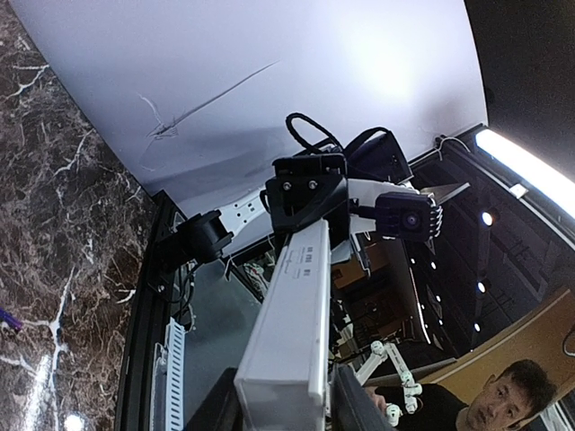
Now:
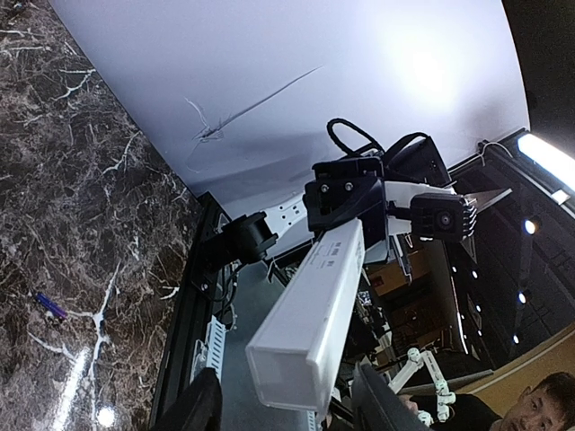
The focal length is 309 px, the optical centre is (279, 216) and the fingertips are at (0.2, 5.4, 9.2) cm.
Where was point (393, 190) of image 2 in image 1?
[356, 188]
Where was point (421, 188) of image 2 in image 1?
[386, 186]
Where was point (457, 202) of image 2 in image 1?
[424, 202]
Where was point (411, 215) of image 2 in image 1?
[376, 214]
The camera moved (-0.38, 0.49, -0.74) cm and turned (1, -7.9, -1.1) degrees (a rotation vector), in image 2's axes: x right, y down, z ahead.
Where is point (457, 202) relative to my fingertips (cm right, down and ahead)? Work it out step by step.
In image 1: (424, 202)
Lens distortion: too large to triangulate
Depth ~ 21.5 cm
Right of the camera ~ 14.0 cm
Down from the camera ~ -1.1 cm
Offset = (right, down, depth) - fingertips = (14.0, -1.1, 21.5) - (0.2, 5.4, 9.2) = (13.8, -6.5, 12.3) cm
Between the fingers? no
